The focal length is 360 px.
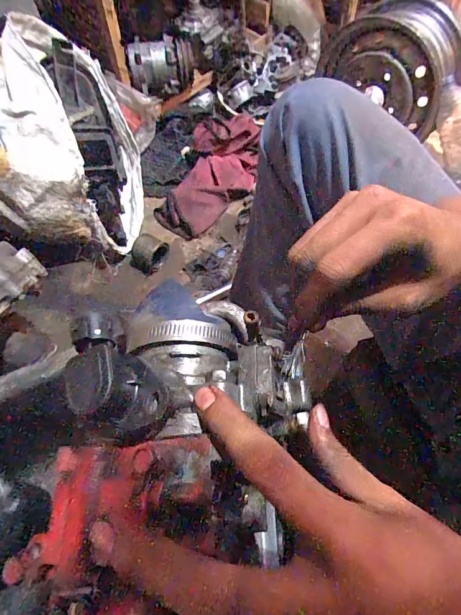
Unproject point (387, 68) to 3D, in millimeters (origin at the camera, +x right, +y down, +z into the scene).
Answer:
(372, -564, 848)

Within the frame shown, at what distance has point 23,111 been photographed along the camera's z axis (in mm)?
737

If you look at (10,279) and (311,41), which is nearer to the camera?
(10,279)

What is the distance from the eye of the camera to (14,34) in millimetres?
737

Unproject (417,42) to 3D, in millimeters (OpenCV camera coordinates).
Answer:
(424, -598, 809)

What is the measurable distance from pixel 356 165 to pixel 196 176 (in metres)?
0.614

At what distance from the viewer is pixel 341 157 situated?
1.275 ft

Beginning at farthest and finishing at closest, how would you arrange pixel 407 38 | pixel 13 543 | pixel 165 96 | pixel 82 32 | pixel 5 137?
pixel 165 96
pixel 82 32
pixel 407 38
pixel 5 137
pixel 13 543

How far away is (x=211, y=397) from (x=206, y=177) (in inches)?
33.98

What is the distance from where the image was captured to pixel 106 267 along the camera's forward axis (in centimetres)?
86.4

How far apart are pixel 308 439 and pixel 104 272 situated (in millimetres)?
771

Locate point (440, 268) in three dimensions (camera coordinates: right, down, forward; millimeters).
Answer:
(122, -22, 202)

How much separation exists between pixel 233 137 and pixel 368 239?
0.891 meters

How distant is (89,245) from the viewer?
2.695 ft

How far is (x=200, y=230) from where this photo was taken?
37.17 inches

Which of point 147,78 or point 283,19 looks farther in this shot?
point 283,19

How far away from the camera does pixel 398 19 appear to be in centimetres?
79.7

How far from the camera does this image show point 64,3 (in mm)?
917

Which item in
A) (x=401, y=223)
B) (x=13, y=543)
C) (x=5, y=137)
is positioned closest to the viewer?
(x=401, y=223)

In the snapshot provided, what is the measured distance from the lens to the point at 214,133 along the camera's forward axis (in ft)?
3.099

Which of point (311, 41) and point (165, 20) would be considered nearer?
point (165, 20)

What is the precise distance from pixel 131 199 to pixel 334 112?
2.189 ft

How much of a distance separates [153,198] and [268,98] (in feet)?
1.634
